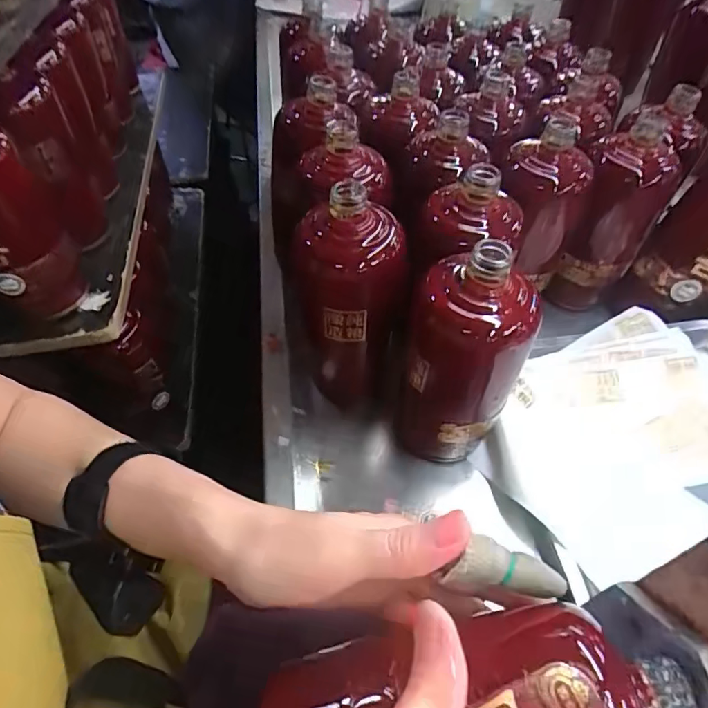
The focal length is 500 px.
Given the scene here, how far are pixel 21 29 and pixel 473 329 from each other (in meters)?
0.445

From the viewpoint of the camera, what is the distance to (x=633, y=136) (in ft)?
1.485

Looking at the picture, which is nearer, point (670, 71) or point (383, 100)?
point (383, 100)

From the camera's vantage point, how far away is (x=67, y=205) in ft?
1.562

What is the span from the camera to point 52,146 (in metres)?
0.451

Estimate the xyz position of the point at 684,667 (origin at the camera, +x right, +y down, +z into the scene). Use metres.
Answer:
(0.148, 0.141, 0.225)

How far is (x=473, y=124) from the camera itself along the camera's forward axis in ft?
1.562

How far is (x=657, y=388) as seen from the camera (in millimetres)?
463

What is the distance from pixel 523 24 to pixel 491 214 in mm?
476

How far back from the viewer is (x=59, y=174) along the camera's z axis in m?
0.464

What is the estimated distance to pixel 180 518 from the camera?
0.253m

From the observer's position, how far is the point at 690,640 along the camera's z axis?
0.225 metres

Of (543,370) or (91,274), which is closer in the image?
(543,370)

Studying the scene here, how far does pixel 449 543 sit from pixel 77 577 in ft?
0.779

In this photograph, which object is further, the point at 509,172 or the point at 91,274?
the point at 91,274

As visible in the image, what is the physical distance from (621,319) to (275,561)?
0.423 meters

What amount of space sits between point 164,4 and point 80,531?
4.829 ft

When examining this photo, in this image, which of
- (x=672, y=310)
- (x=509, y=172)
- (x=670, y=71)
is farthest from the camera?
(x=670, y=71)

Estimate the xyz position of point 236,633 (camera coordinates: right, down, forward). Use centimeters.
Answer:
(-6.9, 16.4, 29.5)

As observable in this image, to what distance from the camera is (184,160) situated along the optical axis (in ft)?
3.506

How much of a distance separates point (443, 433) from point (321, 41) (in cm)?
44.4

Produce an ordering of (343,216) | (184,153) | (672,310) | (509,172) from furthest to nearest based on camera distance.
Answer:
(184,153)
(672,310)
(509,172)
(343,216)

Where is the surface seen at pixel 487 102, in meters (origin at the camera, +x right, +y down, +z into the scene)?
(0.133, -0.250, 0.498)
